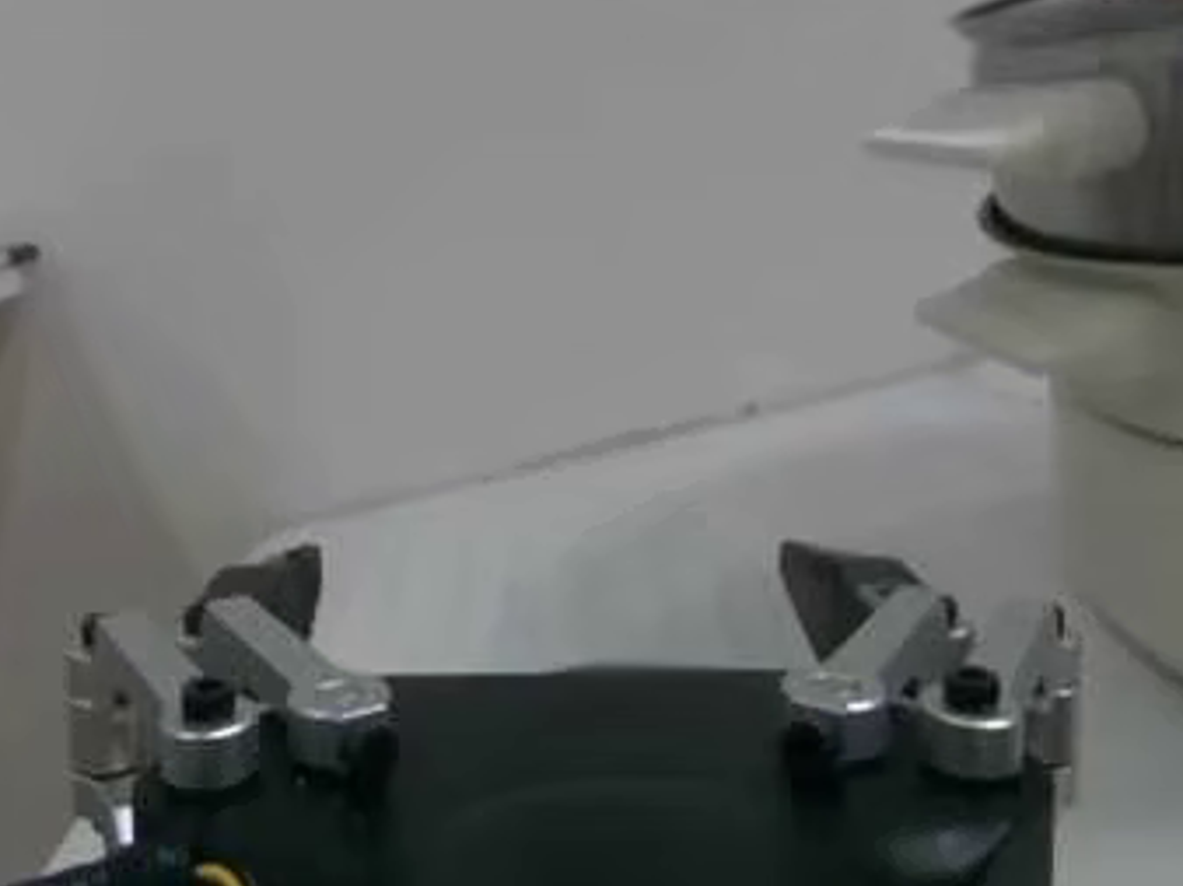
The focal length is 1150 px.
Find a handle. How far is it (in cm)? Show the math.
Position in the image: (1055, 127)
Edge pixels: (876, 147), (1145, 124)
Size in pixels = sqrt((1145 - 876)^2 + (147 - 124)^2) = 270 px
True size: about 7.8 cm
Distance = focal length * true size / size in pixels = 1150 * 7.8 / 270 = 33.2 cm
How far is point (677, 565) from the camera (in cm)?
54.8
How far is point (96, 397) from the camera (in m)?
0.763
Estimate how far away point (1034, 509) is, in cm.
50.6
